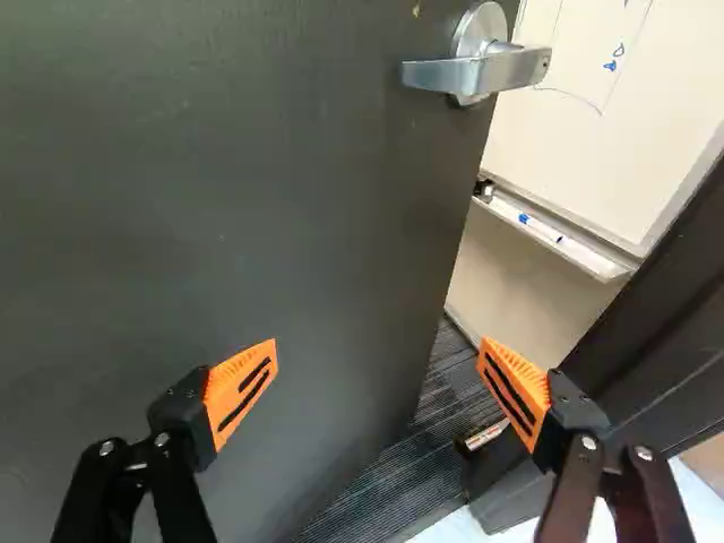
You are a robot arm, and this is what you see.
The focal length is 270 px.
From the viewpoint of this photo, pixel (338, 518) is 0.741 meters away.
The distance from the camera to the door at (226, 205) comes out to 0.195 meters.
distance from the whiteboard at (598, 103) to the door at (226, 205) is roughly 0.670 meters
